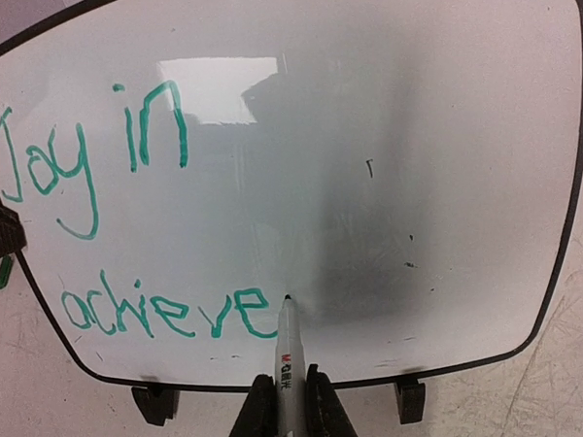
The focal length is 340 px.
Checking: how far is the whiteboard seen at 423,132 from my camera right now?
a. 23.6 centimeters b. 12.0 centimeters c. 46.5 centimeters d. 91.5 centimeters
b.

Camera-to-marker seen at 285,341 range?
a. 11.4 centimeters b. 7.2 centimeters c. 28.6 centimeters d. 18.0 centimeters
a.

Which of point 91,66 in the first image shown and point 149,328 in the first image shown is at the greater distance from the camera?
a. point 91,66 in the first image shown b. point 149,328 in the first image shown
b.

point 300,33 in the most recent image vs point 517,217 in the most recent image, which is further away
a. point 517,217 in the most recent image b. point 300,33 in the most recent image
a.

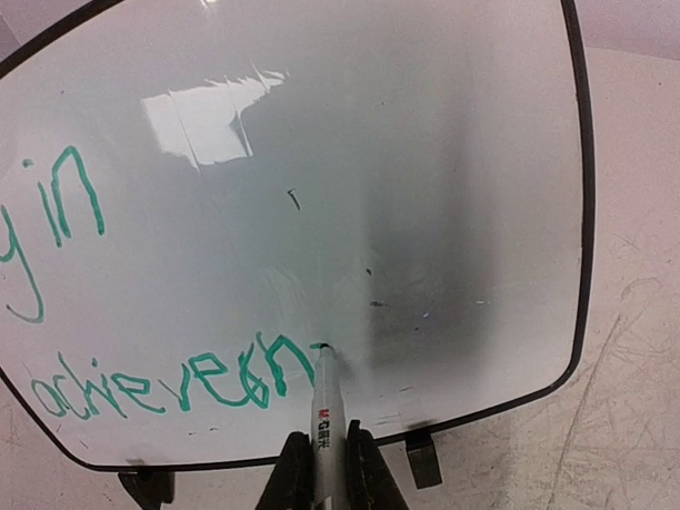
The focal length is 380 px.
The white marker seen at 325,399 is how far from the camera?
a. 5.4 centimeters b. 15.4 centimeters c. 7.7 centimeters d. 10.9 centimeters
d.

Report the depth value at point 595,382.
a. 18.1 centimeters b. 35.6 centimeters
a.

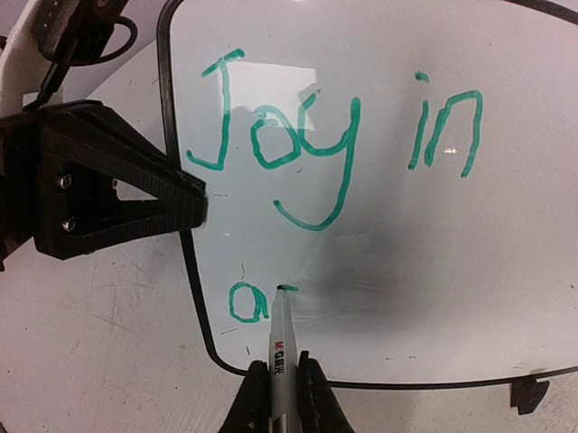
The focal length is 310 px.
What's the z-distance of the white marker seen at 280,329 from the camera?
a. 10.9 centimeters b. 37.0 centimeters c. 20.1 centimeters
a.

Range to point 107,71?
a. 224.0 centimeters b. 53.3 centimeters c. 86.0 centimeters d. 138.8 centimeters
b.

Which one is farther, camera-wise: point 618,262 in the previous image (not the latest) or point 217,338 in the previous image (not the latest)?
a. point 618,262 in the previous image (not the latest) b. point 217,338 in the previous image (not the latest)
a.

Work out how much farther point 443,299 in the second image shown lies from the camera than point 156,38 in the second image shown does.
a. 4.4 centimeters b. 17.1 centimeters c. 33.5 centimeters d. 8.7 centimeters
a.

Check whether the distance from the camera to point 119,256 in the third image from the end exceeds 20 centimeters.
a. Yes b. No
b.

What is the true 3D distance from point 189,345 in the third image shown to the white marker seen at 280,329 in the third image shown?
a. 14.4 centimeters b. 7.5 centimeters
a.

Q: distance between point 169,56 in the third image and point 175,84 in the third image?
1.2 centimeters

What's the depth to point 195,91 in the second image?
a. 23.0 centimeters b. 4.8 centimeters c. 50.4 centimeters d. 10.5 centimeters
d.

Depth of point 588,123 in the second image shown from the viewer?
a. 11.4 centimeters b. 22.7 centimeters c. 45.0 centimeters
a.

